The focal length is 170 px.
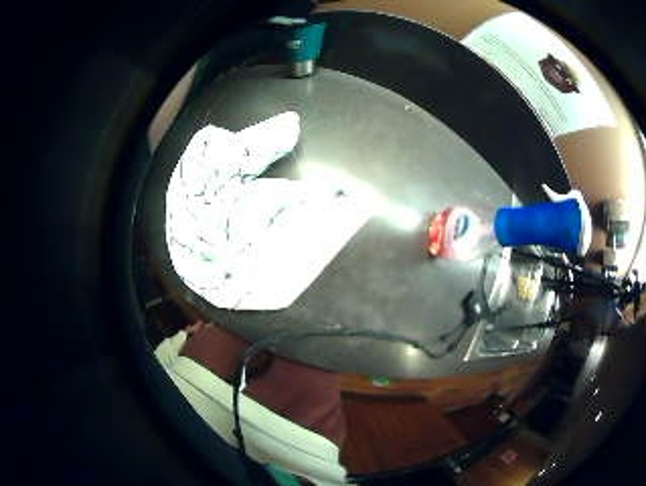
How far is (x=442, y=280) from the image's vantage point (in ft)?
0.869

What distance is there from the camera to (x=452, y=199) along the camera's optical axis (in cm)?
26.9

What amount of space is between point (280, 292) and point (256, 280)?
0.151 feet

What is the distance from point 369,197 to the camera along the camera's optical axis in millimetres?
277

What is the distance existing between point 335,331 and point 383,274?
129mm

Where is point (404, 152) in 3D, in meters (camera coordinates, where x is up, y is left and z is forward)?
(0.189, -0.152, 0.278)

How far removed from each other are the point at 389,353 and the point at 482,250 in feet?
0.862

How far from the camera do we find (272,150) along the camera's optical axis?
249 millimetres

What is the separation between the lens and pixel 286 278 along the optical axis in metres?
0.270

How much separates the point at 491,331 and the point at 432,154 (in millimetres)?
517

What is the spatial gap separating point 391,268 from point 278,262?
0.635ft

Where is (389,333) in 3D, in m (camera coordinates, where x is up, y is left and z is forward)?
(-0.172, -0.114, 0.265)

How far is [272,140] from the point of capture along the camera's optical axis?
246mm

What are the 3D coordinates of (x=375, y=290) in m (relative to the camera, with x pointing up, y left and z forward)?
(-0.083, -0.088, 0.270)

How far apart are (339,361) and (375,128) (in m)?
0.477

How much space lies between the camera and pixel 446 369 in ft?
0.834

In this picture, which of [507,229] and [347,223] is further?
[347,223]

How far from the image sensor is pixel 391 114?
0.935 ft

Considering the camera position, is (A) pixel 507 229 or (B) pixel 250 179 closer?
(A) pixel 507 229

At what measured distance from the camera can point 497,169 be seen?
0.813ft
